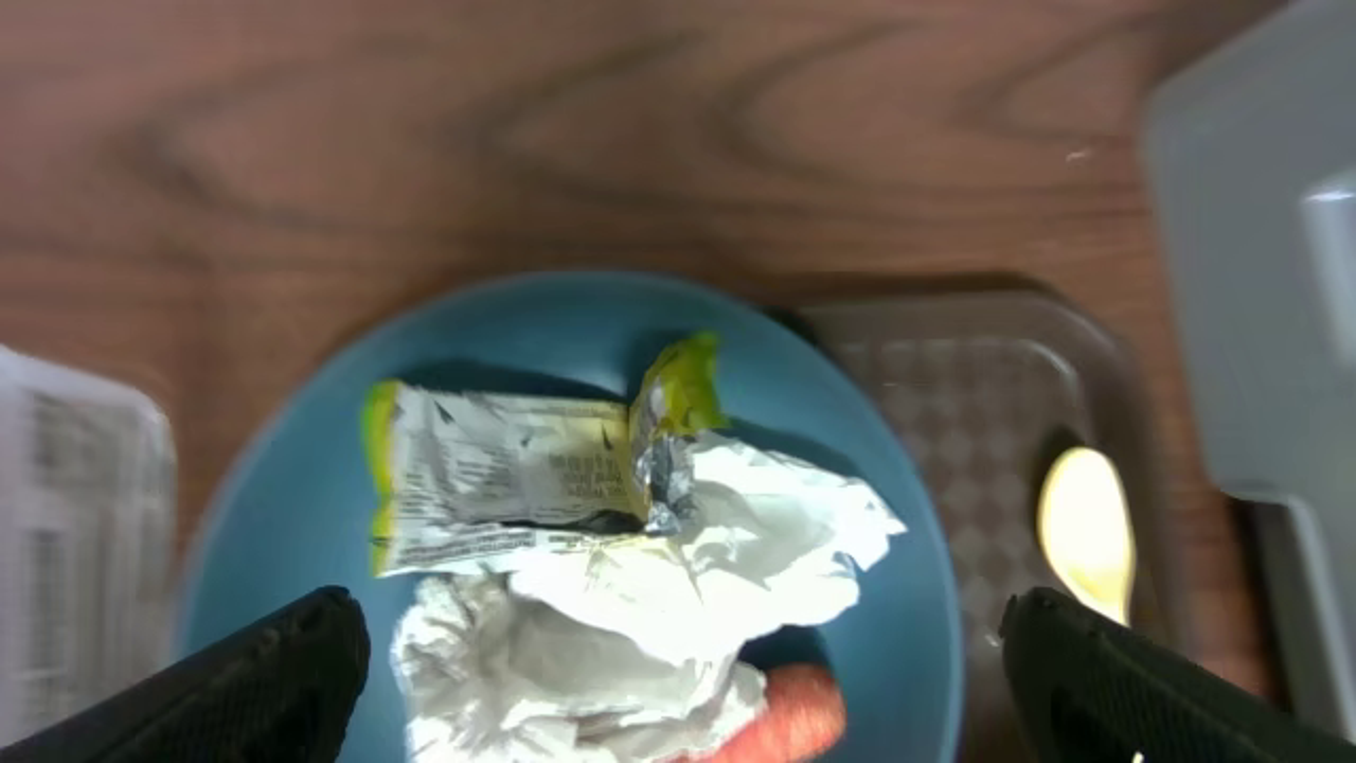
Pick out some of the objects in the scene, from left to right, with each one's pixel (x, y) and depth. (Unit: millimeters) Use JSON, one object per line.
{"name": "white plastic basket", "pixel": [87, 477], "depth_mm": 171}
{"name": "blue plate", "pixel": [291, 518], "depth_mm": 188}
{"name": "crumpled snack wrapper", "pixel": [467, 482], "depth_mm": 183}
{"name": "crumpled white tissue", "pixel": [484, 672], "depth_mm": 177}
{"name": "crumpled white tissue", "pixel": [772, 541], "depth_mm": 197}
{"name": "dark brown tray", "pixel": [982, 391], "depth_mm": 254}
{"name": "wooden spoon", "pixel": [1085, 537], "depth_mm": 240}
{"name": "gray plastic bin", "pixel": [1251, 151], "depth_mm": 245}

